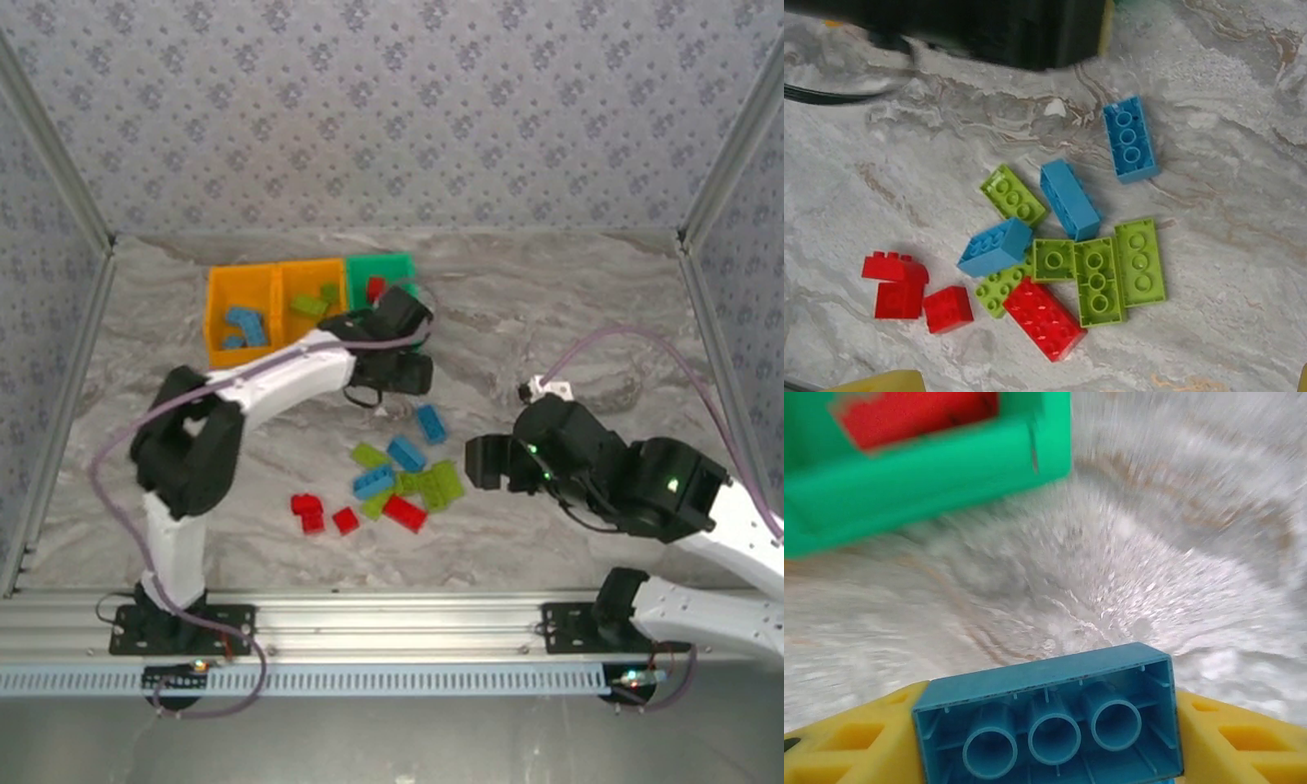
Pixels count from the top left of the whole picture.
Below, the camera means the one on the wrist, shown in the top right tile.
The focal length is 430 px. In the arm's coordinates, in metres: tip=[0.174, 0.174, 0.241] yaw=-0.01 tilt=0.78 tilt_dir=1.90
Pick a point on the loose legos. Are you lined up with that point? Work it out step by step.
Loose legos: at (1084, 269)
Going straight down, the gripper lands at: (1213, 358)
Offset right in the picture ≈ -0.091 m
Offset up in the picture ≈ 0.068 m
Picture right, in the arm's axes = (cos(yaw), sin(yaw)) = (cos(-0.01), sin(-0.01)) = (1.000, -0.010)
Picture up, in the arm's axes = (-sin(yaw), cos(yaw)) = (0.010, 1.000)
Move = offset right × picture right + offset up × picture up = -0.091 × (1.000, -0.010) + 0.068 × (0.010, 1.000) = (-0.090, 0.069) m
New position = tip + move = (0.174, 0.174) + (-0.090, 0.069) = (0.084, 0.243) m
Distance to move = √((-0.090)² + 0.069²) = 0.113 m
Lined up (within 0.02 m)? 0.113 ≥ 0.02, so no
